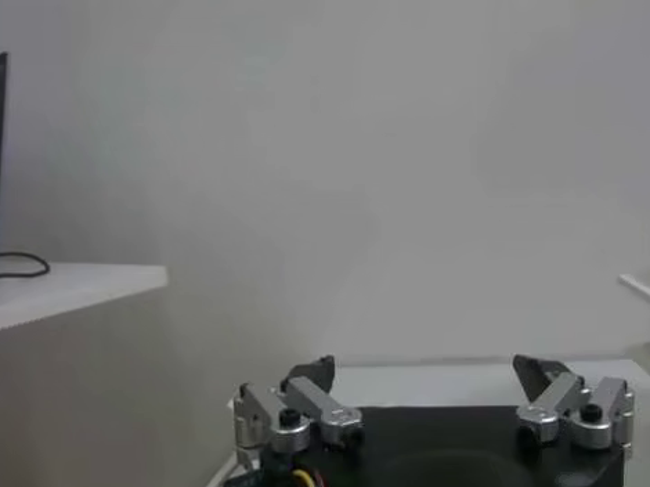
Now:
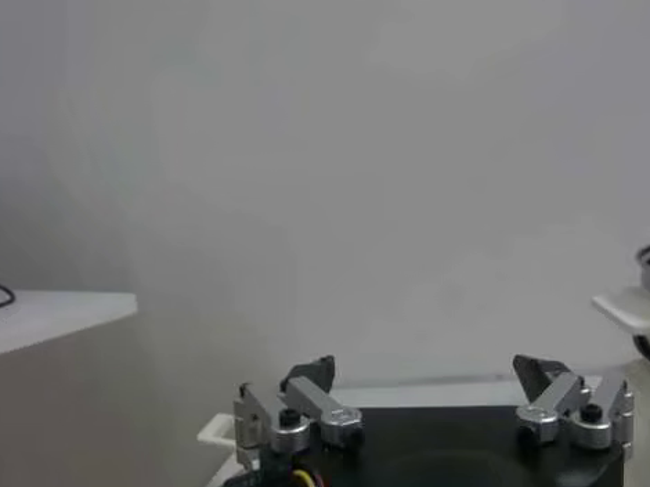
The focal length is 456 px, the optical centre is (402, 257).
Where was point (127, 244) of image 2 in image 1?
[154, 221]
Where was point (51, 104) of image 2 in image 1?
[81, 82]
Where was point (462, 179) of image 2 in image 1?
[485, 160]
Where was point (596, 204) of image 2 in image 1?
[620, 187]
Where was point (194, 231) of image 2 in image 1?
[218, 209]
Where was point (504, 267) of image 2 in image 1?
[525, 250]
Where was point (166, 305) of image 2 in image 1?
[190, 281]
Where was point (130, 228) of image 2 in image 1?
[156, 206]
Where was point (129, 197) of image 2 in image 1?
[155, 174]
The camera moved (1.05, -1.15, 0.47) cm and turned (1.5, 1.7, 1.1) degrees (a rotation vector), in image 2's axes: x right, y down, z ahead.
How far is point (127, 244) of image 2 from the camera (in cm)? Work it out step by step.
In image 1: (154, 221)
Lens distortion: small
With the camera's turn undone = (154, 221) rotated by (-1.5, -1.7, -1.1) degrees = (136, 237)
Parallax in x = 136 - 127 = 9 px, too small to triangulate
Depth by eye ≈ 70.2 cm
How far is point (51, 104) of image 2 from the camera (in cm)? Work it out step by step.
In image 1: (81, 82)
Lens distortion: small
With the camera's turn undone = (81, 82) rotated by (-1.5, -1.7, -1.1) degrees = (60, 98)
Parallax in x = 60 - 51 = 9 px, too small to triangulate
Depth by eye ≈ 67.2 cm
